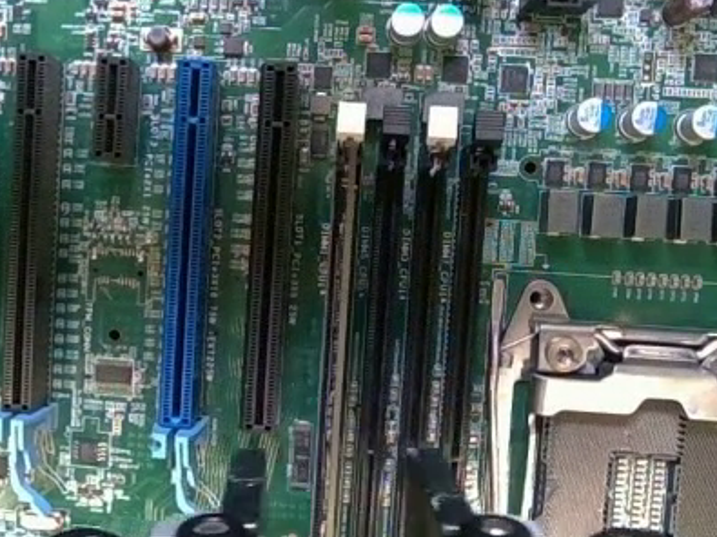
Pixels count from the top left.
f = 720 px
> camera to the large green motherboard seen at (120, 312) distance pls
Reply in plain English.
18.0 cm, roughly.
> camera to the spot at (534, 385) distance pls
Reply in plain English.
17.9 cm, roughly.
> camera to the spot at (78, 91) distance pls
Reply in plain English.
17.8 cm, roughly.
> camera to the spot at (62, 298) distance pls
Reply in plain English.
17.9 cm, roughly.
